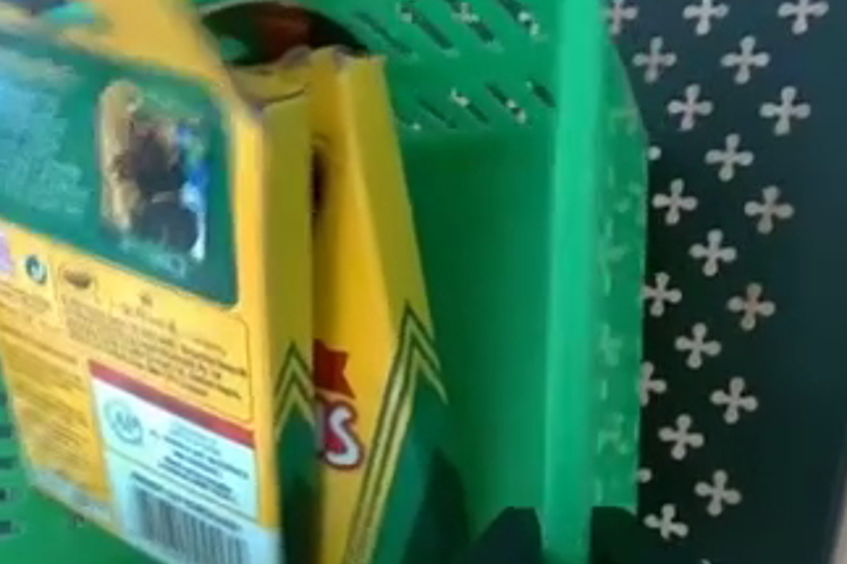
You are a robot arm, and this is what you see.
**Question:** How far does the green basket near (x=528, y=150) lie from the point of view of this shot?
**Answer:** 0.159 meters

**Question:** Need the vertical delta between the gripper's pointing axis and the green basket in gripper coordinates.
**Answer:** 0.045 meters up

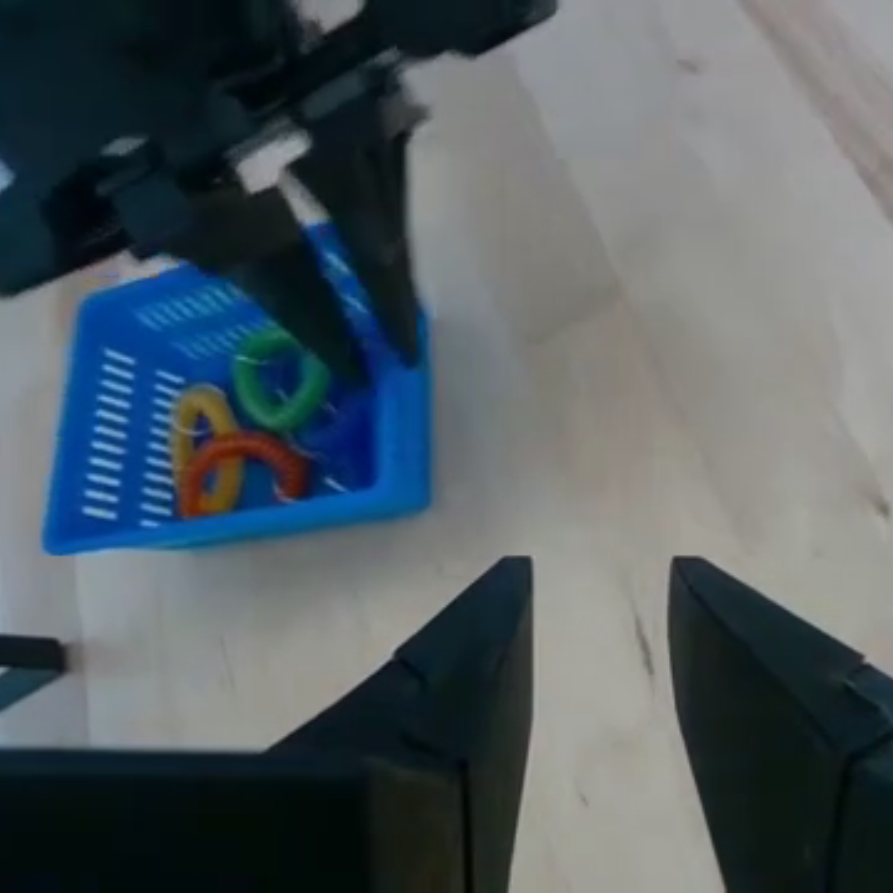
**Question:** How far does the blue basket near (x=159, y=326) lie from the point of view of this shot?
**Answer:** 0.353 meters

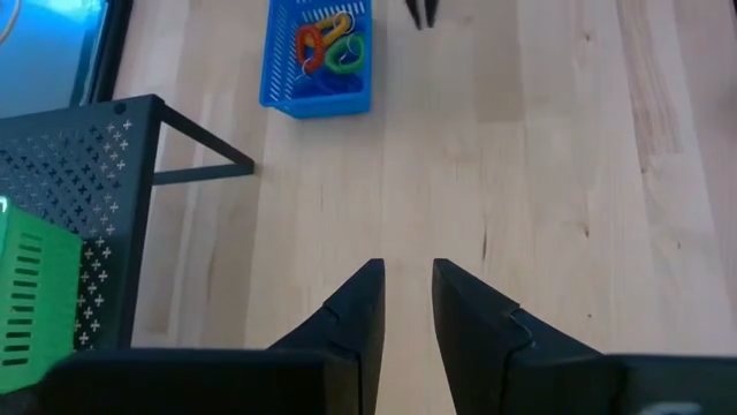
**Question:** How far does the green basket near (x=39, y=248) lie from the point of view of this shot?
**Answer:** 0.228 meters

